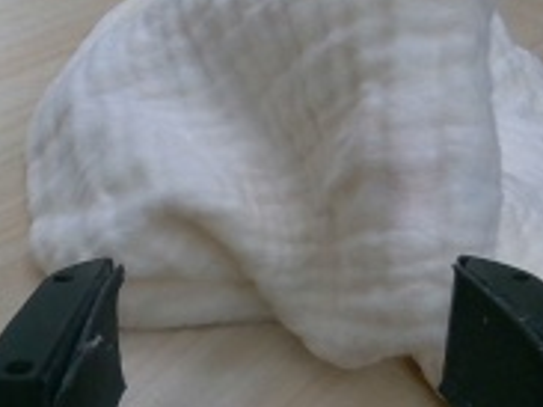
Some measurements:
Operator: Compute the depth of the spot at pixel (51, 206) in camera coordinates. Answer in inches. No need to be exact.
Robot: 6 in
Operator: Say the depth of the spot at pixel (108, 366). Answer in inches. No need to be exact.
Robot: 3 in
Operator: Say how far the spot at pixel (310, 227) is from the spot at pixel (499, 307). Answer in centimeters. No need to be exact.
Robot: 6 cm
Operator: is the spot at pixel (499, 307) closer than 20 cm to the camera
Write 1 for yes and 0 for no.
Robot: 1
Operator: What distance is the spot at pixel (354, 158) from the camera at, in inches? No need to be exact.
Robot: 5 in
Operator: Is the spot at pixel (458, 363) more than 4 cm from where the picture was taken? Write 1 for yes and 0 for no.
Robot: 1
